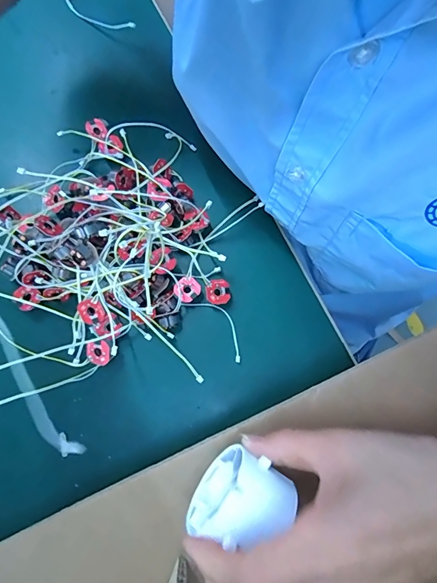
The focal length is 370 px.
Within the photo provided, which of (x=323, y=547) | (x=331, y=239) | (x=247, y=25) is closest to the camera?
(x=323, y=547)

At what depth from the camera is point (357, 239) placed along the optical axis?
232mm

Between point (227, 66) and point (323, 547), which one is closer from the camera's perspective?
point (323, 547)

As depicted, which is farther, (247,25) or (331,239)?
(331,239)

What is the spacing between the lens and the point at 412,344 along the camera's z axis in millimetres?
232

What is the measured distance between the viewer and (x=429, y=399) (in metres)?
0.228

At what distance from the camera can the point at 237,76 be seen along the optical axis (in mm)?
200

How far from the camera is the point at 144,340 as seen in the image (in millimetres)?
299

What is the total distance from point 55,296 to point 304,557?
0.241m

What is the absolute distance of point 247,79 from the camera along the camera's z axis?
19.8cm

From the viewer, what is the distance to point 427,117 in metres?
0.158

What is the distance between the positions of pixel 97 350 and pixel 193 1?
0.225m

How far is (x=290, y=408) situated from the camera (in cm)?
22.5

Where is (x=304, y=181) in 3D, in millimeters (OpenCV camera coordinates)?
(51, -65, 221)

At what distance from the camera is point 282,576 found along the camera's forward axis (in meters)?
0.146

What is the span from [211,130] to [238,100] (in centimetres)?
4.5

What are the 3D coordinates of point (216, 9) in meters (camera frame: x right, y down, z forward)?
(-0.001, -0.134, 0.178)

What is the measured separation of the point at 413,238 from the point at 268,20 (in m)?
0.132

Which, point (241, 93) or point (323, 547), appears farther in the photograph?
point (241, 93)

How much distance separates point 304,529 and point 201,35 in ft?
0.789

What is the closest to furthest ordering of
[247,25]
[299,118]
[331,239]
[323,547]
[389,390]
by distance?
[323,547] < [247,25] < [299,118] < [389,390] < [331,239]

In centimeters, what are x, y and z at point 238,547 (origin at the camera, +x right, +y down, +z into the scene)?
(0.9, 11.5, 16.8)
